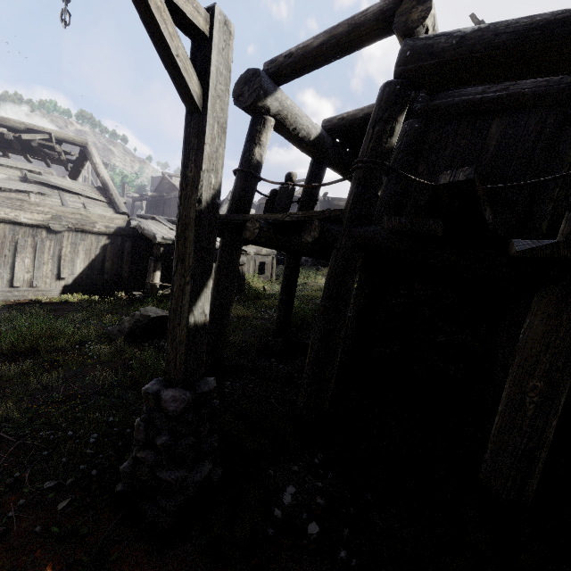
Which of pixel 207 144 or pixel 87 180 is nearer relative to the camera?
pixel 207 144

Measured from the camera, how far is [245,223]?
489 centimetres

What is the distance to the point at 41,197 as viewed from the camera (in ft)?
32.1

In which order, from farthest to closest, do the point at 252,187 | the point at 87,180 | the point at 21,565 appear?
1. the point at 87,180
2. the point at 252,187
3. the point at 21,565

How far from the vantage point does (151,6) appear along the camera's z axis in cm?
212

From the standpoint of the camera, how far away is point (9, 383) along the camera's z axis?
15.7 ft

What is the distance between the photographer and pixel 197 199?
270cm

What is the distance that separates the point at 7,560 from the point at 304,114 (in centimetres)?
712

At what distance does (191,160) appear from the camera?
2.73 metres

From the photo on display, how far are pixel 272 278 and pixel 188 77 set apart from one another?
17.1 metres

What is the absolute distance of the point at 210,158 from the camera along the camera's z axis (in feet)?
8.97

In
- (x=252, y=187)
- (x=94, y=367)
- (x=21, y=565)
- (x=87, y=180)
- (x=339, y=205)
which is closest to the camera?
(x=21, y=565)

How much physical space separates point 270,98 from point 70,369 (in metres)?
6.09

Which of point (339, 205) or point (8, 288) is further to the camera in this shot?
point (339, 205)

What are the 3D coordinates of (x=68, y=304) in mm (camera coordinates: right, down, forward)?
(-7193, 635, 9453)

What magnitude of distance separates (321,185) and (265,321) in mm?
6409

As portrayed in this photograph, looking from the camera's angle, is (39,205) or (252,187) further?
(39,205)

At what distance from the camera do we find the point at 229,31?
108 inches

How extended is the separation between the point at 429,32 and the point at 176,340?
4744mm

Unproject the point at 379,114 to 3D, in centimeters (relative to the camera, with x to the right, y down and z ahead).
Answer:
(119, -216, 360)

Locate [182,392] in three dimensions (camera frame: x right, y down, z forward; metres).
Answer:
(-1.00, 1.04, 2.78)

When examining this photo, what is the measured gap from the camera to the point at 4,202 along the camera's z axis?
8.77m

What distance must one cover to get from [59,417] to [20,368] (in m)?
1.97
